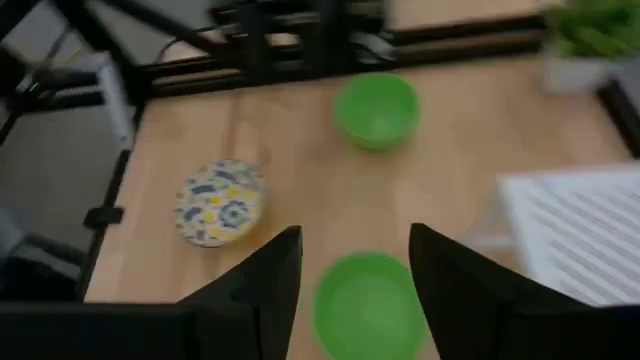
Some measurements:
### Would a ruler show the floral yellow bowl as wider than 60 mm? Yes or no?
Yes

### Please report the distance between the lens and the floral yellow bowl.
About 452 mm

